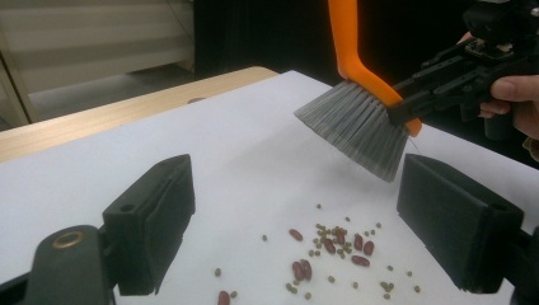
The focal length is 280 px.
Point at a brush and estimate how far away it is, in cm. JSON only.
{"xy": [345, 115], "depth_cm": 27.1}
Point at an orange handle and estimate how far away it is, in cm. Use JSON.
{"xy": [354, 71], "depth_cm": 25.9}
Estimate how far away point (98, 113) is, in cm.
41.9
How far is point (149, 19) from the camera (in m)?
1.38
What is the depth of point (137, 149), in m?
0.34
